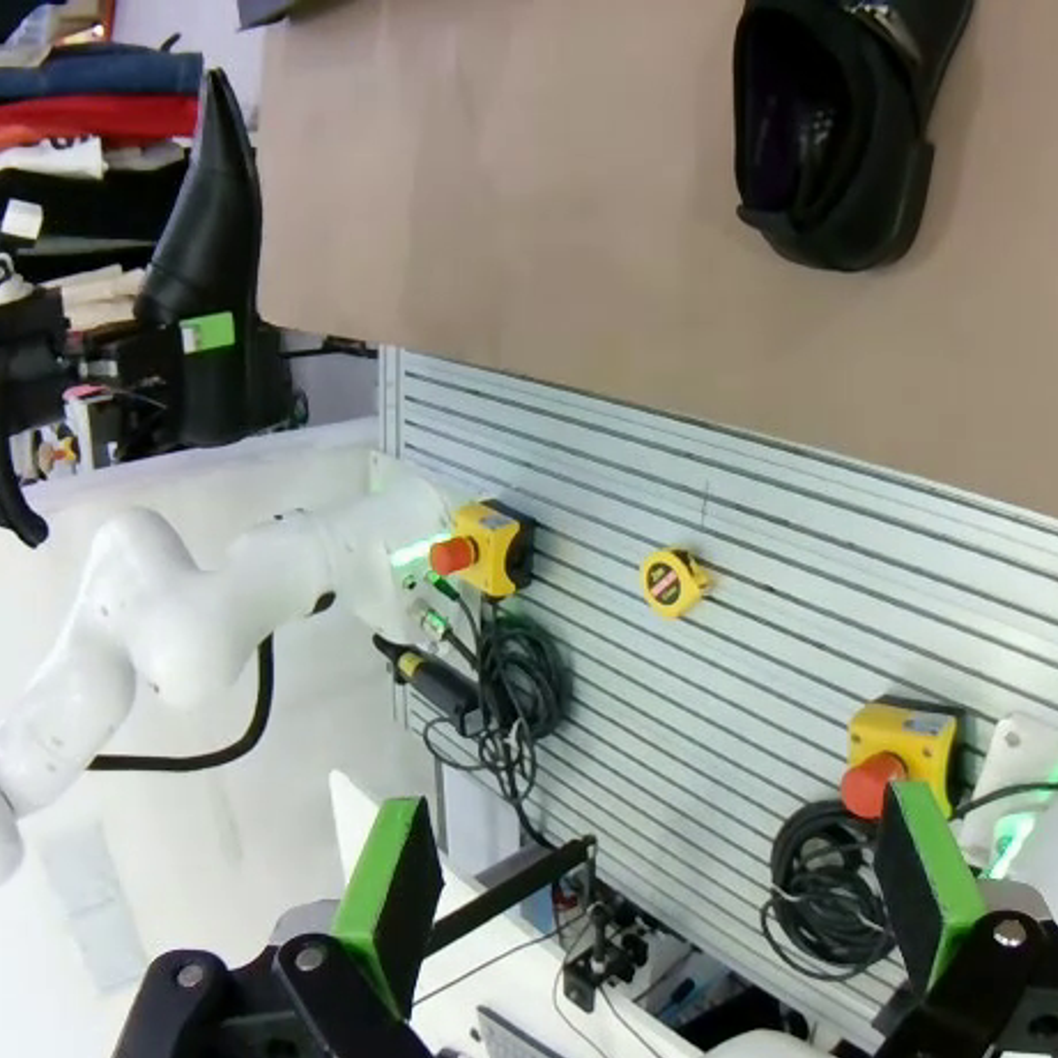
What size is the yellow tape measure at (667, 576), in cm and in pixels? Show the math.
Actual span ~ 5.9 cm
Edges: (651, 554), (691, 608)
Span in pixels = sqrt((691 - 651)**2 + (608 - 554)**2) = 67 px
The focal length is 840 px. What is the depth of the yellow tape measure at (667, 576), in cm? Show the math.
Distance from the camera = focal length * actual span / span in pixels = 840 * 5.9 / 67 = 74.0 cm
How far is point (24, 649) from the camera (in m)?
1.513
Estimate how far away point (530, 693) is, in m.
0.915
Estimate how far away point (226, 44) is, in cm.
268.3
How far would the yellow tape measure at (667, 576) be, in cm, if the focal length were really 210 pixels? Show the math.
Distance from the camera = focal length * actual span / span in pixels = 210 * 5.9 / 67 = 18.5 cm
